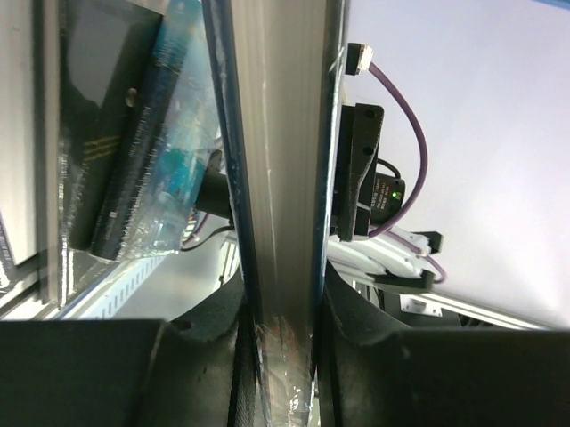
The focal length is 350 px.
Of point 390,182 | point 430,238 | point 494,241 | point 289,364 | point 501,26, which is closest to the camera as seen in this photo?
point 289,364

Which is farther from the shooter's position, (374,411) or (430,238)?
(430,238)

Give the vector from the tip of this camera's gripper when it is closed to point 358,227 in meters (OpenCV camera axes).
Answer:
(0.053, -0.010, 0.112)

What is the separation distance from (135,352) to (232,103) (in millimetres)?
44

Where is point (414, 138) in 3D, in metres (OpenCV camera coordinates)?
(0.263, -0.163, 0.735)

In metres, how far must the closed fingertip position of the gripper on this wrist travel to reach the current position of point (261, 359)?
0.052

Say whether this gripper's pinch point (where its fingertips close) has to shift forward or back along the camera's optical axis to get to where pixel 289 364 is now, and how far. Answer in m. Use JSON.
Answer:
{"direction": "back", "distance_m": 0.045}

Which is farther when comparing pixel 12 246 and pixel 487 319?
pixel 487 319

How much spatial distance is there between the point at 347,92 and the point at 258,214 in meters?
0.700

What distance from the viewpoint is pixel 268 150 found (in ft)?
0.220

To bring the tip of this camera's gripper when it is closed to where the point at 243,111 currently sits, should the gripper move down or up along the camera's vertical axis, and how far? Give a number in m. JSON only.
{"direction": "up", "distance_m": 0.037}

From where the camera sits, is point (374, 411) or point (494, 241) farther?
point (494, 241)

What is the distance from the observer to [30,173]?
0.215 m

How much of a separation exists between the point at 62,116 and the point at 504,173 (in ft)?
2.616

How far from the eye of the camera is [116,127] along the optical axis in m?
0.258

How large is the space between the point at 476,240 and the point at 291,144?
2.856ft

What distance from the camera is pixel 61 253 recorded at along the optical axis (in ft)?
0.789

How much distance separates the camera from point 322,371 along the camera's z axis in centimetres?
10.1

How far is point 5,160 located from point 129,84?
0.332 feet

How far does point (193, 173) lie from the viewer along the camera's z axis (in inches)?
14.83

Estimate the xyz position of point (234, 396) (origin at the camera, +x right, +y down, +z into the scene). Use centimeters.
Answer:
(-1.2, 4.0, 7.7)

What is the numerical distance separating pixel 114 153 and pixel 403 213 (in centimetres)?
25.9

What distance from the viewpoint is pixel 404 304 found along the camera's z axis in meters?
1.015

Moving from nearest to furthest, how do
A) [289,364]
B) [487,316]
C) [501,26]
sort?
[289,364], [501,26], [487,316]

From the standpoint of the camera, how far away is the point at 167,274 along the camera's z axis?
52.9cm

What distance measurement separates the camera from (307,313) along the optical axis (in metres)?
0.092

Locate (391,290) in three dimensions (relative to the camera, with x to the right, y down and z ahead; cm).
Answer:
(16.1, 12.0, 55.6)
